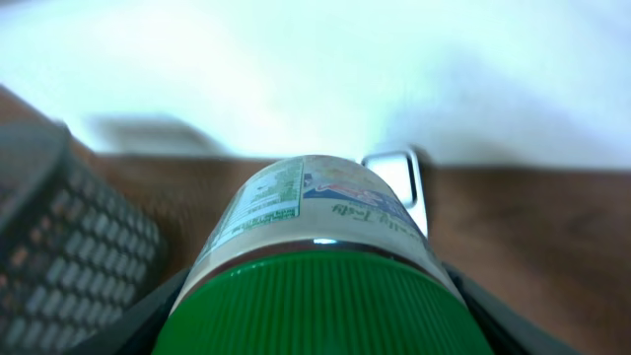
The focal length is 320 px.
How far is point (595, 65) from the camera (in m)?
0.32
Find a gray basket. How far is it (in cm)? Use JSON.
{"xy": [84, 247], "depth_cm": 42.7}
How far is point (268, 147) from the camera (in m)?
0.62
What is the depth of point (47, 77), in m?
0.61
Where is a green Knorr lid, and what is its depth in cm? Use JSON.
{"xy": [306, 302], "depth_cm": 5.0}
